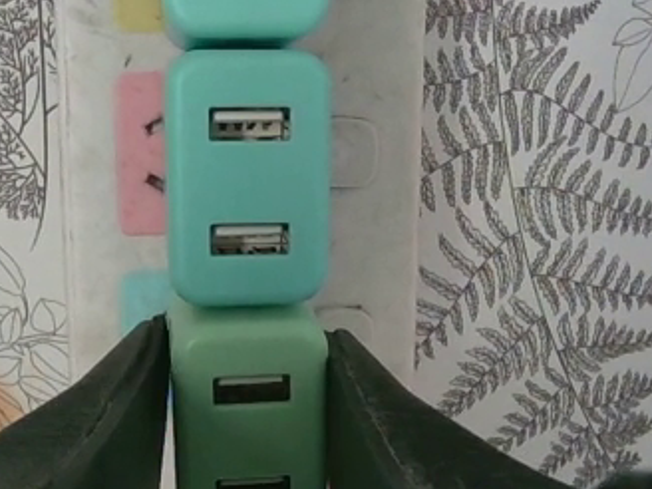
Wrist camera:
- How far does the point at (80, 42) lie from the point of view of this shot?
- Depth: 0.155m.
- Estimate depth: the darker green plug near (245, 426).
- Approximately 0.125m.
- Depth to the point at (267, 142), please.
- Approximately 0.122m.
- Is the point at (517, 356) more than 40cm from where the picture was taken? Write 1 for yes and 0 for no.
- 0
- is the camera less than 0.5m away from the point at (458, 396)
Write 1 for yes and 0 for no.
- 1
